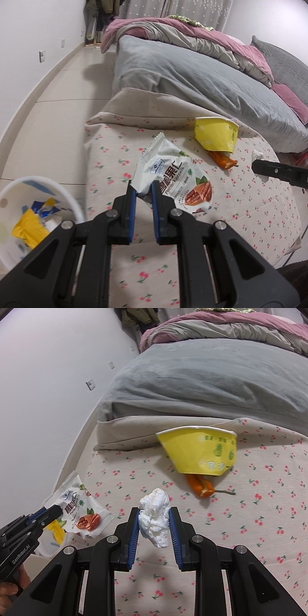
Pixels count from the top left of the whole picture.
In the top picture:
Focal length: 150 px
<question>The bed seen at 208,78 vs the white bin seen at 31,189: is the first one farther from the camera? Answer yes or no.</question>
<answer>yes</answer>
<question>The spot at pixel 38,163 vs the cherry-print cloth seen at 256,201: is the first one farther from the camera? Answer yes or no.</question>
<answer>yes</answer>
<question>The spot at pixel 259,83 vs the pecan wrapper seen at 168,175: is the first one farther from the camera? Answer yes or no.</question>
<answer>yes</answer>
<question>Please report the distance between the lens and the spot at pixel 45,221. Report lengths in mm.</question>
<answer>198 mm</answer>
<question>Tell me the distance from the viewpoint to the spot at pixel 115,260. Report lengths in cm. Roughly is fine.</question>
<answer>14 cm</answer>
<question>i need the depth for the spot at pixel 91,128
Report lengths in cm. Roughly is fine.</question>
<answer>28 cm</answer>
